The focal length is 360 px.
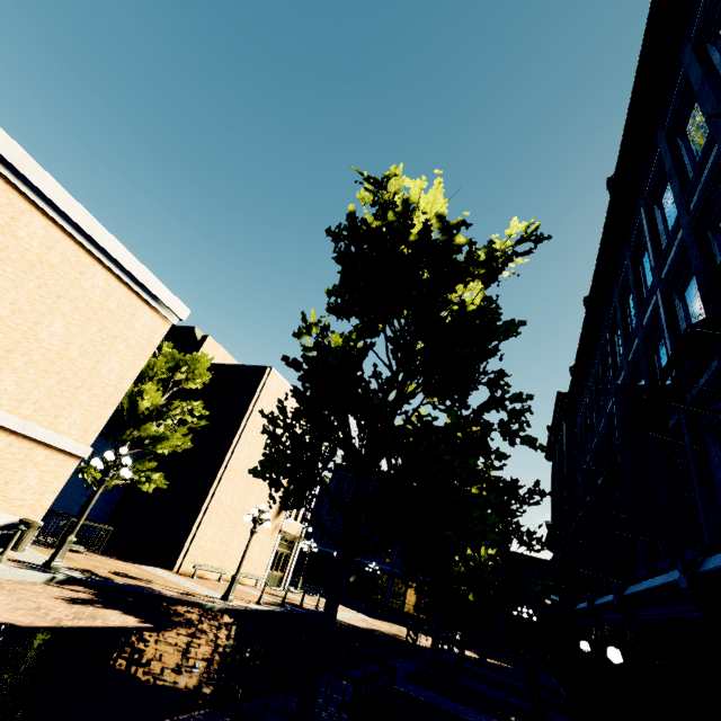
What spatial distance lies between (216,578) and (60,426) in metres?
12.1

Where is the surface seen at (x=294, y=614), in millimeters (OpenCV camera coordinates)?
(-3034, 11693, 16594)

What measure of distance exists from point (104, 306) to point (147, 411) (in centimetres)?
585

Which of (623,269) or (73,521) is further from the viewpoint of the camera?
(73,521)

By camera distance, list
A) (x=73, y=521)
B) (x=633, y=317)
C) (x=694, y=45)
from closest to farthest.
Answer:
(x=694, y=45)
(x=633, y=317)
(x=73, y=521)

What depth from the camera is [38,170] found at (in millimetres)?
11648

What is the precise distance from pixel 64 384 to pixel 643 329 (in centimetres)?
1799

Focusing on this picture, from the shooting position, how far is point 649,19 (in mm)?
7422

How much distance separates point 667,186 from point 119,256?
17.4 m

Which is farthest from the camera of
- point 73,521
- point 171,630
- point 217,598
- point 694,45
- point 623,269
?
point 73,521

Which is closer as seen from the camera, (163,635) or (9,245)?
(163,635)

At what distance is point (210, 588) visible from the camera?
15.9 metres

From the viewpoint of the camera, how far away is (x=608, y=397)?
1251 centimetres

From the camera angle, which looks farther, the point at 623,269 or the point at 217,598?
the point at 217,598

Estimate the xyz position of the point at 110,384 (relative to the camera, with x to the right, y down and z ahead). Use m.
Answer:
(-9.80, 0.95, 14.16)

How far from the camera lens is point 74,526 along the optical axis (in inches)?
430

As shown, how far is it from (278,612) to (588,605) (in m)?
12.1

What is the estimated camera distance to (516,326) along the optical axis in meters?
6.13

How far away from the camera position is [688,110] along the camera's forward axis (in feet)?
23.6

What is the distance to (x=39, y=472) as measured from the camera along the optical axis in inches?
480

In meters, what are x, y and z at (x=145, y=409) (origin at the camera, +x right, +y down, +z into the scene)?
(-11.49, 2.62, 19.30)

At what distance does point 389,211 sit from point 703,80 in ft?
19.4

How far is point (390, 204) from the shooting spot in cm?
844
